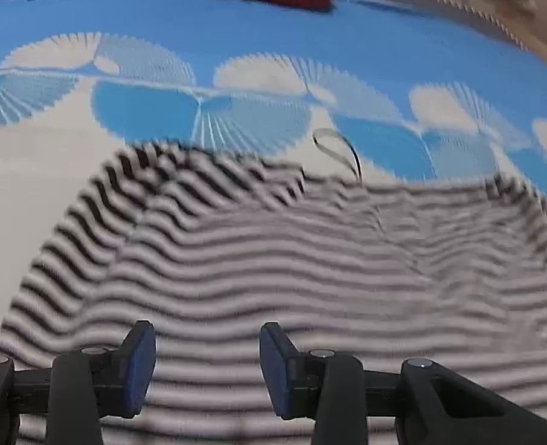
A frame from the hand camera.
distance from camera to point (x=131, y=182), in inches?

13.0 inches

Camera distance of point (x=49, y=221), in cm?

34.5 centimetres

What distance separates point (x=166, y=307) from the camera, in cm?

26.4 centimetres

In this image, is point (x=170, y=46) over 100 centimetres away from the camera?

No

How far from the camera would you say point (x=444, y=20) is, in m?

1.176 metres

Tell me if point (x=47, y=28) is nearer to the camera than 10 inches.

No

